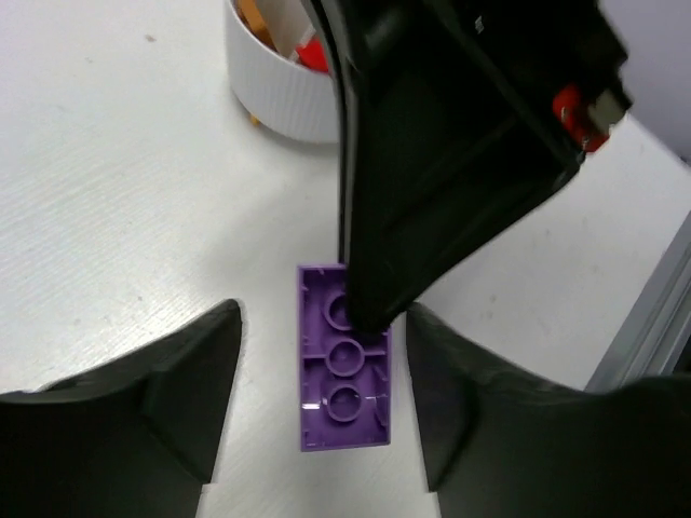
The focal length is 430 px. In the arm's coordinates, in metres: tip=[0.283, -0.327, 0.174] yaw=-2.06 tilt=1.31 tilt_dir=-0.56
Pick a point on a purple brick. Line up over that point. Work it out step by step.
Purple brick: at (343, 372)
Going straight down, the gripper lands at: (322, 310)
Error right in the image ≈ 0.009 m
Error up in the image ≈ -0.020 m
Image right, in the arm's axes = (cos(yaw), sin(yaw)) = (cos(-2.06), sin(-2.06)) = (-0.470, -0.883)
Image up, in the arm's axes = (-sin(yaw), cos(yaw)) = (0.883, -0.470)
Move = error right × image right + error up × image up = 0.009 × (-0.470, -0.883) + (-0.020) × (0.883, -0.470) = (-0.022, 0.001) m
New position = tip + move = (0.283, -0.327) + (-0.022, 0.001) = (0.261, -0.326) m
Length of the move = √((-0.022)² + 0.001²) = 0.022 m
Already lined up (within 0.02 m)? 0.022 ≥ 0.02, so no
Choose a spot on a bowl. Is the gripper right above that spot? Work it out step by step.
Bowl: at (283, 97)
Going straight down, the gripper lands at: (322, 310)
Error right in the image ≈ -0.012 m
Error up in the image ≈ 0.188 m
Image right, in the arm's axes = (cos(yaw), sin(yaw)) = (cos(-2.06), sin(-2.06)) = (-0.470, -0.883)
Image up, in the arm's axes = (-sin(yaw), cos(yaw)) = (0.883, -0.470)
Move = error right × image right + error up × image up = -0.012 × (-0.470, -0.883) + 0.188 × (0.883, -0.470) = (0.172, -0.078) m
New position = tip + move = (0.283, -0.327) + (0.172, -0.078) = (0.455, -0.405) m
Length of the move = √(0.172² + (-0.078)²) = 0.189 m
Lined up (within 0.02 m)? 0.189 ≥ 0.02, so no
